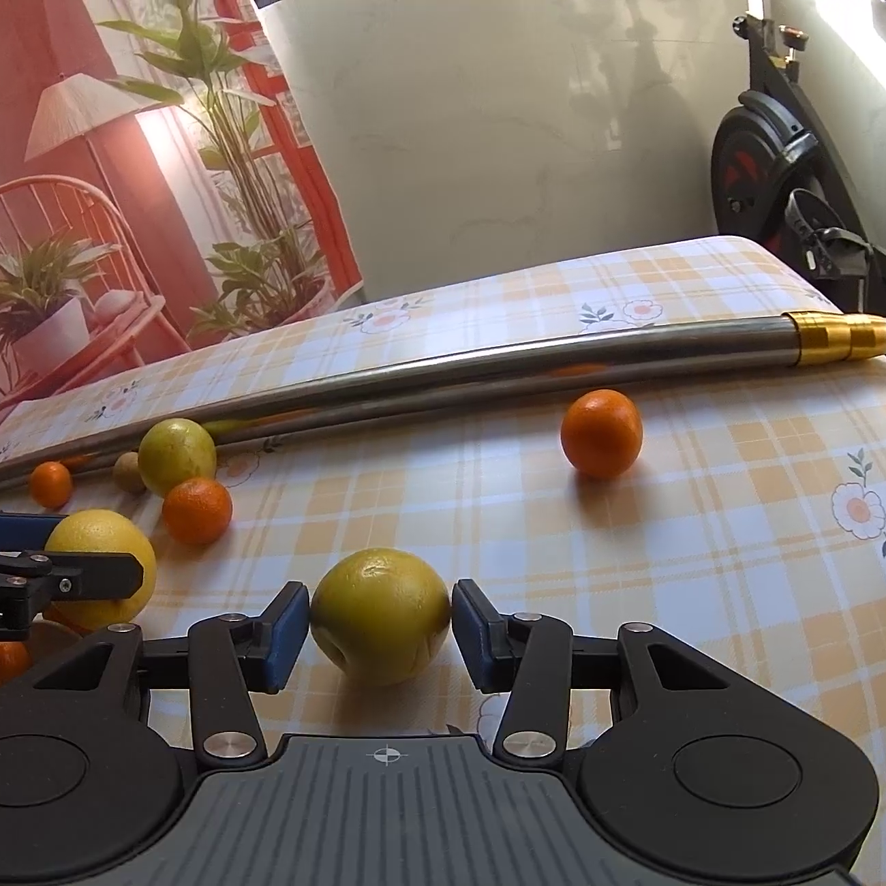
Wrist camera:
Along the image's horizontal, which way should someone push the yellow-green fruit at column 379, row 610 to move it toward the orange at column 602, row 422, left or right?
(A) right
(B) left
(A)
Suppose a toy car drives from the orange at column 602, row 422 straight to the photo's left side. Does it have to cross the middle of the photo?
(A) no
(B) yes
(B)
